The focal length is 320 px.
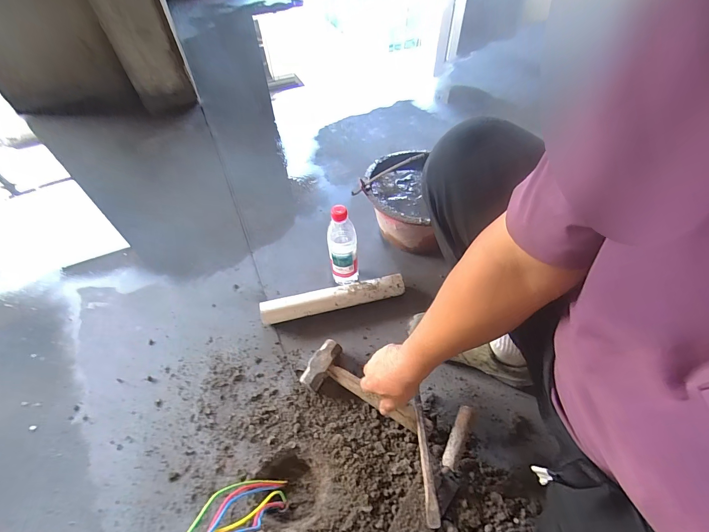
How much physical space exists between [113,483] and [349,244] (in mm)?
605

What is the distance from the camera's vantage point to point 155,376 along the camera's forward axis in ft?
2.196

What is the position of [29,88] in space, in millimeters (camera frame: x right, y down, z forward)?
(-1220, -669, 1212)

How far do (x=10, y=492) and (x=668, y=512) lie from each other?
35.53 inches

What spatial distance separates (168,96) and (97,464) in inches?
51.32

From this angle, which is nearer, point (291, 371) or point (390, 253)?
point (291, 371)

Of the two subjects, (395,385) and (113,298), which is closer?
(395,385)

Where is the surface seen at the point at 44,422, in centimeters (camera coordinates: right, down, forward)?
(-59.8, 30.1, 62.2)

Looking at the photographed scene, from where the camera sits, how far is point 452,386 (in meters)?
0.643

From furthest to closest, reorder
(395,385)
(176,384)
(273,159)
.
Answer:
1. (273,159)
2. (176,384)
3. (395,385)

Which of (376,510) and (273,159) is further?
(273,159)

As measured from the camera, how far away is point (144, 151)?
1.213 metres

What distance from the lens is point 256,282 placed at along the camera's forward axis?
32.18 inches

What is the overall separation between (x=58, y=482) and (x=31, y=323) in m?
0.393

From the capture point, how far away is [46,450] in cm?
59.3

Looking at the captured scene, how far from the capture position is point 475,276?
13.41 inches

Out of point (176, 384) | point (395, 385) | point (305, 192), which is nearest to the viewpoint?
point (395, 385)

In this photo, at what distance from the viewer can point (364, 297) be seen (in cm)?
73.8

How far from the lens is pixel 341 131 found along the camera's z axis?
1256 mm

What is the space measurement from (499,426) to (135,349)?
76.2 centimetres

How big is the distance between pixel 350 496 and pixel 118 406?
482mm

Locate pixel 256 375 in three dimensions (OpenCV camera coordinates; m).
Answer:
(-0.200, 0.224, 0.663)

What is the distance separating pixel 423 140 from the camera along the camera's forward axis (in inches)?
48.43
